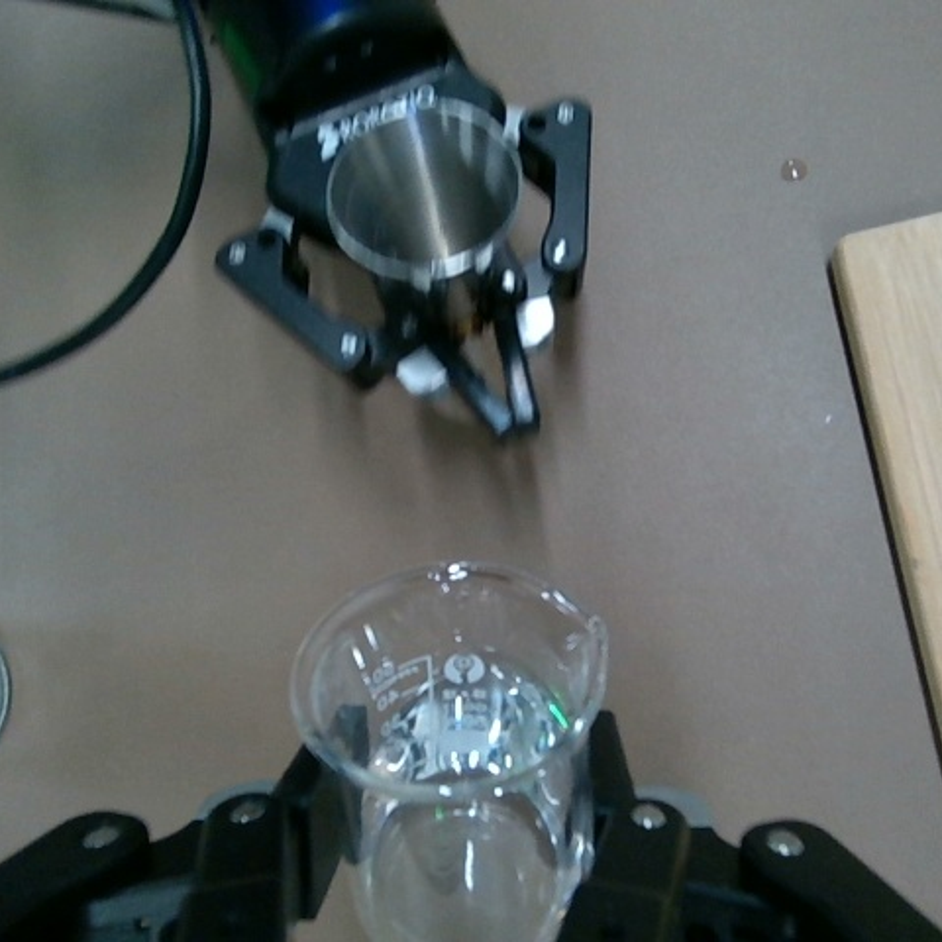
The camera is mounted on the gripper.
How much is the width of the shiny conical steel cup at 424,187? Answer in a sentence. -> Side to side, the width of the shiny conical steel cup at 424,187 is about 5.0 centimeters.
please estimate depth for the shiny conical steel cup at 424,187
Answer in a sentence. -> The depth of the shiny conical steel cup at 424,187 is 19.9 centimeters.
